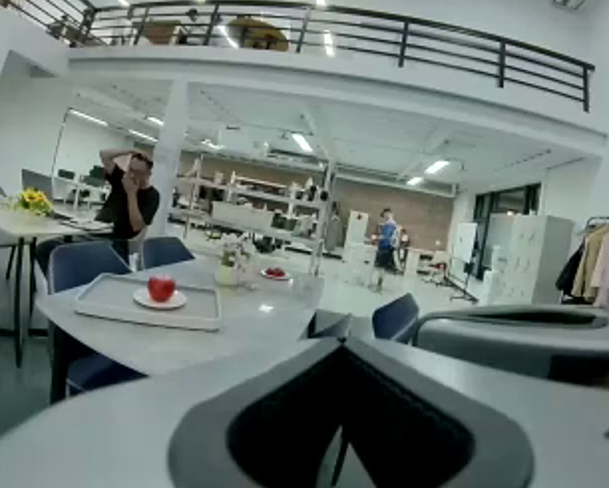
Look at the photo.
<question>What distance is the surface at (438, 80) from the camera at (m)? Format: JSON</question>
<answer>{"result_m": 2.80}</answer>
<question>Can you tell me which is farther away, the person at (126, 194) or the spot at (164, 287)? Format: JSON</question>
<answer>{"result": "person"}</answer>
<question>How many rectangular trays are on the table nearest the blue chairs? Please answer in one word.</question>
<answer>One</answer>
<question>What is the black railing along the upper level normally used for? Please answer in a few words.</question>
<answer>Preventing people from falling</answer>
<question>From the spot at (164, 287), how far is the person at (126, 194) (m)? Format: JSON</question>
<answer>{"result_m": 1.64}</answer>
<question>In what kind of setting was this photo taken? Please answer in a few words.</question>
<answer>A large indoor workspace</answer>
